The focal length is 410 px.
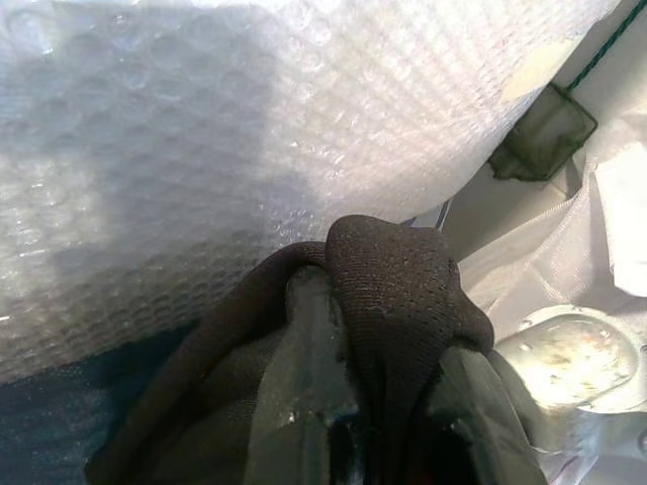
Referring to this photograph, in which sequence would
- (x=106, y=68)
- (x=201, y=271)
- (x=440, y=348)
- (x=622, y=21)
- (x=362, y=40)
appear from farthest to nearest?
(x=622, y=21) > (x=201, y=271) > (x=362, y=40) > (x=106, y=68) > (x=440, y=348)

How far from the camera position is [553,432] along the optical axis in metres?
0.18

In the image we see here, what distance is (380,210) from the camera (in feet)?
0.74

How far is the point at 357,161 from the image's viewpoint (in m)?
0.17

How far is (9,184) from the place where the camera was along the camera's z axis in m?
0.09

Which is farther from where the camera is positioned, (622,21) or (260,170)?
(622,21)

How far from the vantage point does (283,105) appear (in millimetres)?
124

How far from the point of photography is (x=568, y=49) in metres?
0.24

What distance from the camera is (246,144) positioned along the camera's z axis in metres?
0.13

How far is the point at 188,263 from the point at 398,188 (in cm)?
11.7

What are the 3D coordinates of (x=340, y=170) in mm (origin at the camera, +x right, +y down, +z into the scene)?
(5, -30, 170)

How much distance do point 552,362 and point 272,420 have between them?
0.16 meters

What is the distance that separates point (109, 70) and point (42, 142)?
2.3cm

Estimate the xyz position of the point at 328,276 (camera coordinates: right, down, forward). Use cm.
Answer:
(0.0, 0.7, 8.4)

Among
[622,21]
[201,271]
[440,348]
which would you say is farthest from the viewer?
[622,21]

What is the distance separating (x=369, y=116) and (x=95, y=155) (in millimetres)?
95

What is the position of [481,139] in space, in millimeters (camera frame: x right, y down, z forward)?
(98, -66, 258)

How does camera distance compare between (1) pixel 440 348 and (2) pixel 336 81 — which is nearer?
(1) pixel 440 348

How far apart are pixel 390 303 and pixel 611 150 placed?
411 millimetres

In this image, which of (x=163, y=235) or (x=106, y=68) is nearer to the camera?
(x=106, y=68)

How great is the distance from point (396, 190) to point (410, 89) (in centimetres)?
6.9

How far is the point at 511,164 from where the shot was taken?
1.440 feet

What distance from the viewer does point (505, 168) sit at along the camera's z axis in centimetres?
44.5
